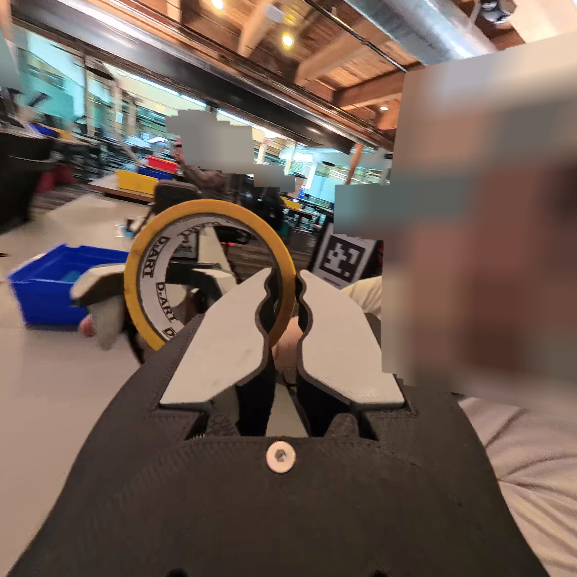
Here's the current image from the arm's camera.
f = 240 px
Prompt: Ranking the spot at (255, 410) and the spot at (368, 540) by distance from the camera, which comes out farther? Return JSON.
Response: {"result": "spot at (255, 410)"}

Prompt: Estimate the camera's range to the spot at (523, 506). Measure in m. Return JSON.
Response: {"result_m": 0.233}

Prompt: How much is the distance from the spot at (523, 506) to the spot at (255, 410)? Measure in m. Return JSON.
Response: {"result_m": 0.322}

